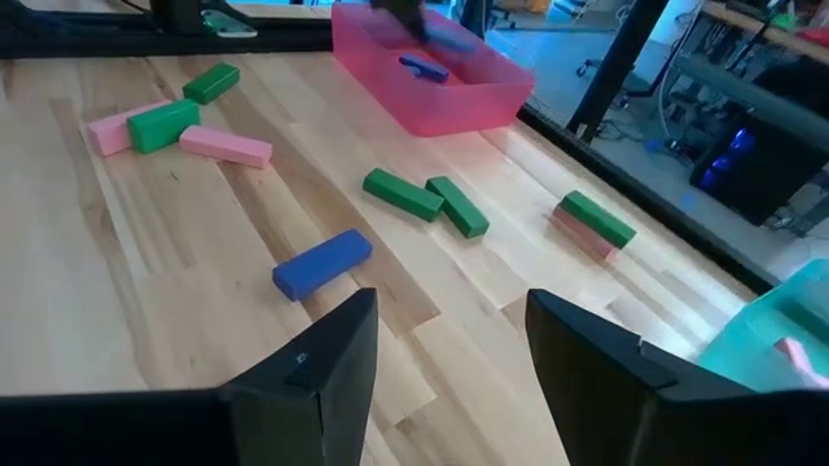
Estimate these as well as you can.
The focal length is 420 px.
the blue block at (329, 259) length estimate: 2.9 inches
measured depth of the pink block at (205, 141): 14.7 inches
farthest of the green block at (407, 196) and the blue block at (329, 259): The green block
